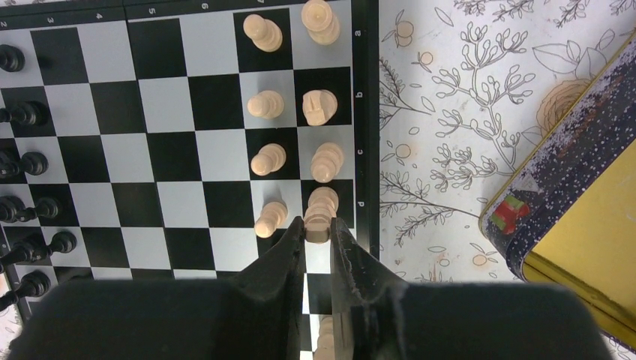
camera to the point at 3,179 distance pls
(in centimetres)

22.1 cm from the camera.

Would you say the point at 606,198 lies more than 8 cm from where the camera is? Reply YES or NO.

YES.

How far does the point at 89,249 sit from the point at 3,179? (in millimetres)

Straight line: 74 mm.

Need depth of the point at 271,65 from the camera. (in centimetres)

Maybe 18.0 cm.

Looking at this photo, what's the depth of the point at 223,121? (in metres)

The camera is 0.192 m from the point at 223,121.

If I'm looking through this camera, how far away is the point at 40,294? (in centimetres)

Roughly 23.6 cm from the viewpoint.

